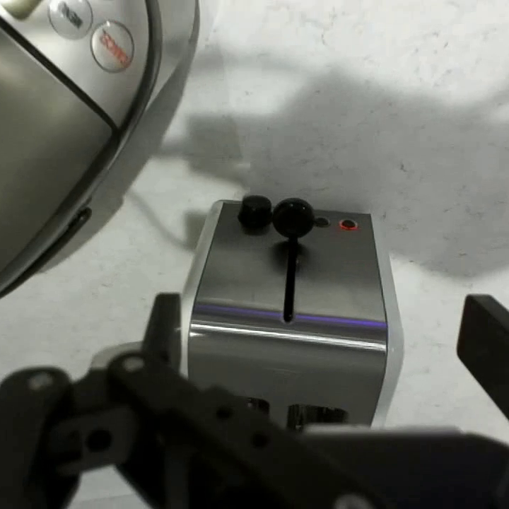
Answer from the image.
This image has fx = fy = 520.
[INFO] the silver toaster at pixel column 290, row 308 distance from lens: 36.2 centimeters
